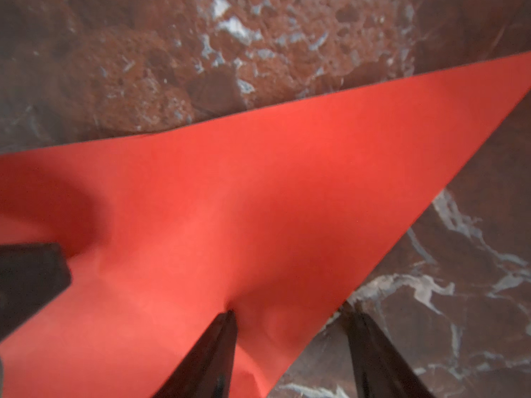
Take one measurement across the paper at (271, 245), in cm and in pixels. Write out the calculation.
True size: about 9.3 cm
Opposite edges: (246, 112), (294, 359)
Apparent size = sqrt((294 - 246)^2 + (359 - 112)^2) = 252 px
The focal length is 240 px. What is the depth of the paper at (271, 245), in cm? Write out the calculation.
Depth = focal length * true size / apparent size = 240 * 9.3 / 252 = 8.9 cm
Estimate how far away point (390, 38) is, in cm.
8.0
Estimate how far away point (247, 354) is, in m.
0.10
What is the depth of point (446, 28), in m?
0.08
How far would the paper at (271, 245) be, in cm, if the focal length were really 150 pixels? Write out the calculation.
Depth = focal length * true size / apparent size = 150 * 9.3 / 252 = 5.5 cm
